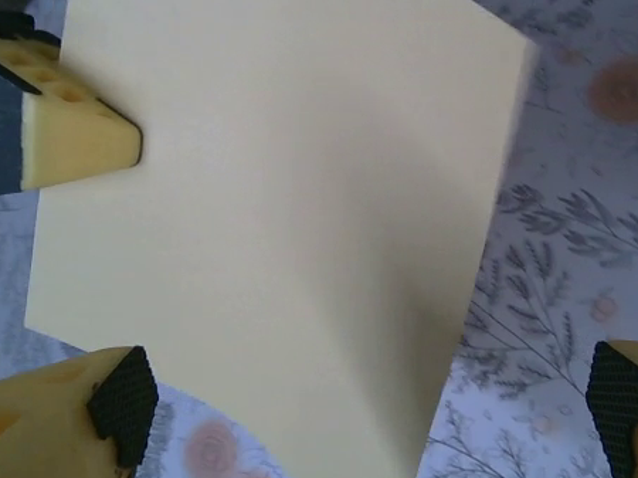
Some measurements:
Camera view: the paper at (322, 95) left or right of the gripper?
left
The paper at (322, 95): how far above or below the gripper axis, as the wrist camera sees it?
13mm up
Ignoring left-right and up-down, how far ahead of the fingers along the approach axis is the paper at (322, 95)?
104mm
